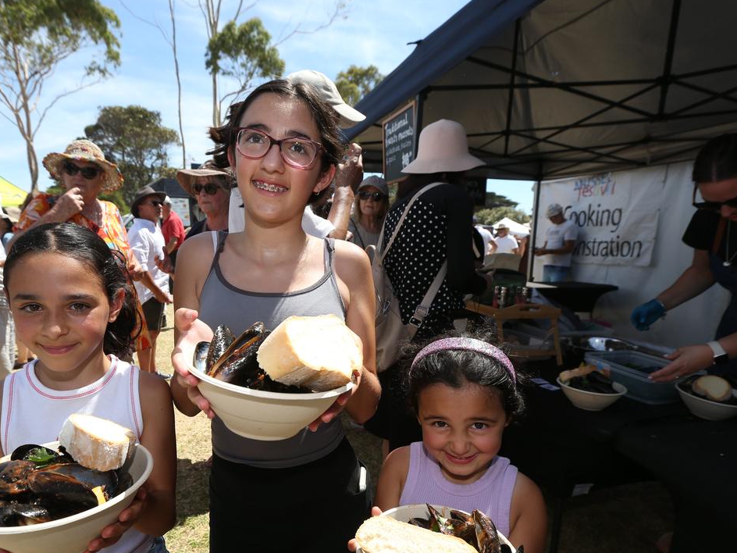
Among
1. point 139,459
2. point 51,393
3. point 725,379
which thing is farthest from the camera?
point 725,379

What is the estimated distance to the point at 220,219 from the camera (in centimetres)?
408

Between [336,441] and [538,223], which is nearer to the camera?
[336,441]

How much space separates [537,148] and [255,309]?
8.71m

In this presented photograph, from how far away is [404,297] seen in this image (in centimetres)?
309

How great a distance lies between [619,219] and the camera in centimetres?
878

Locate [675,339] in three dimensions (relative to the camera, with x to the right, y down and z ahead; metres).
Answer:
(5.29, 1.11, 7.69)

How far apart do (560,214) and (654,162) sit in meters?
1.95

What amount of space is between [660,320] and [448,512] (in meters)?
8.26

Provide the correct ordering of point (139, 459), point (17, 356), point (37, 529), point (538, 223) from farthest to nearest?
point (538, 223) → point (17, 356) → point (139, 459) → point (37, 529)

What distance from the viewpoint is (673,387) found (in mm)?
2557

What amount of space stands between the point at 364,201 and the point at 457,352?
11.3ft

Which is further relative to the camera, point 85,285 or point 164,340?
point 164,340

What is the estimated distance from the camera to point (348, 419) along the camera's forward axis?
5.03m

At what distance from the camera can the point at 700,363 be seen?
7.84ft

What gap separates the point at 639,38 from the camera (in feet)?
15.5

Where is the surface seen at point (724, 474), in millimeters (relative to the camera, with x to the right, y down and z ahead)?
(1455, 822, 1845)

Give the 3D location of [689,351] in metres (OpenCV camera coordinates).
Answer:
(1.72, 0.41, 2.40)

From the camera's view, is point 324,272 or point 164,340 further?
point 164,340

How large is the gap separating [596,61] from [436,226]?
3921 millimetres

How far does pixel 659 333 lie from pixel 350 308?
8.38 meters

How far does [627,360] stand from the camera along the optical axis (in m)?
3.08

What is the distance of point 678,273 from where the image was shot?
7.71m
